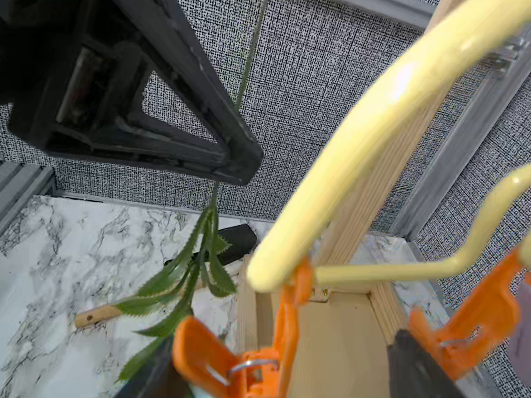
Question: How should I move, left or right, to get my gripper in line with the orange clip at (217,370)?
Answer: Left

